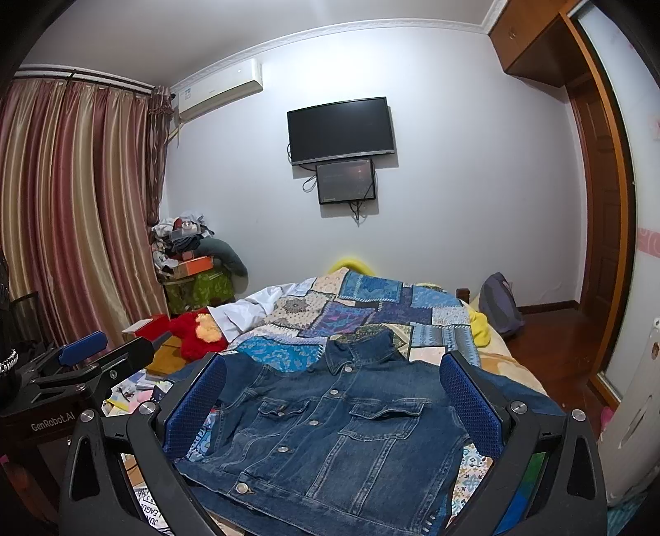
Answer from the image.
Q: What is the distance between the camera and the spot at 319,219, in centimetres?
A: Roughly 187.3 centimetres.
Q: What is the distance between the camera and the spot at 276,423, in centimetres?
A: Roughly 46.7 centimetres.
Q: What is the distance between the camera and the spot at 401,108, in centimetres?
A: Roughly 150.7 centimetres.
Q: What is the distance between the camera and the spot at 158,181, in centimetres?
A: Roughly 187.1 centimetres.
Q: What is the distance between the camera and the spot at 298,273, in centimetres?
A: Roughly 202.8 centimetres.
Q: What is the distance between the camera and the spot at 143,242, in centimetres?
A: Roughly 165.7 centimetres.
